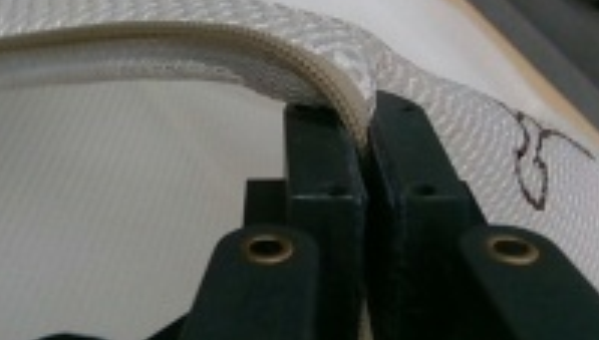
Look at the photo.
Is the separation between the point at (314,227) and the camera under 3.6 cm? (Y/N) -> N
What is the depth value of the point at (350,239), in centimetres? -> 8.1
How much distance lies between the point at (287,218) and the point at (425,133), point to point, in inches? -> 1.0
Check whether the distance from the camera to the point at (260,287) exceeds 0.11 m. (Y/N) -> N
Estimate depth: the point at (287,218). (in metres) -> 0.081
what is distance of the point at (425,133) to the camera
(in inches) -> 3.7
